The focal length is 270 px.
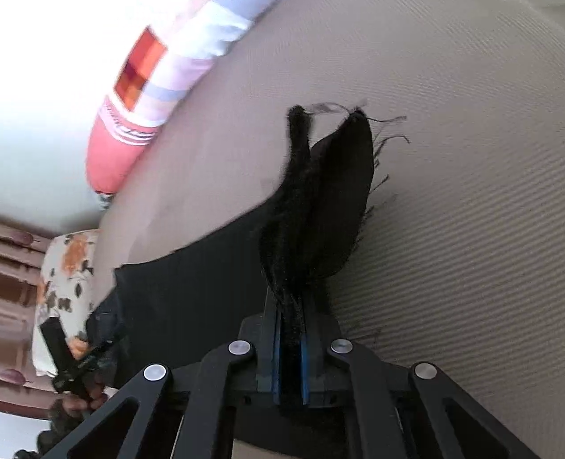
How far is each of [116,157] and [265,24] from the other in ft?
1.527

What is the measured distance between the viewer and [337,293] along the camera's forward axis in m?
0.143

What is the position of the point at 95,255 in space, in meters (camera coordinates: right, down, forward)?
(-0.666, 0.097, 0.815)

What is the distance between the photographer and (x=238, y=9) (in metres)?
0.294

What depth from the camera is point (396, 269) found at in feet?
0.402

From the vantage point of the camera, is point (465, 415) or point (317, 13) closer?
point (465, 415)

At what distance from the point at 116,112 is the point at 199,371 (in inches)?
21.84

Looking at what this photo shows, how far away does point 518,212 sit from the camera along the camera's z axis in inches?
3.36

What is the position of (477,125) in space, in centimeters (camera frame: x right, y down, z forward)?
(9.6, -5.0, 10.3)

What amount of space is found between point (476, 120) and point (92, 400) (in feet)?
1.823

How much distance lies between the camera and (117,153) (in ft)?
1.777

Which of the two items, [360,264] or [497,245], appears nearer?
[497,245]

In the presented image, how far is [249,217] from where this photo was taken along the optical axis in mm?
207

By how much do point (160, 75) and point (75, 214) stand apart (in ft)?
3.052

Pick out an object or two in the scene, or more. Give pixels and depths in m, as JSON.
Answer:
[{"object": "pants", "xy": [325, 205], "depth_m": 0.108}, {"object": "floral cushion", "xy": [65, 276], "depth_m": 0.800}]

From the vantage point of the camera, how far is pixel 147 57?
343 mm

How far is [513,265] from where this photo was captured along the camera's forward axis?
0.083m

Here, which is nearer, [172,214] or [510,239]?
[510,239]
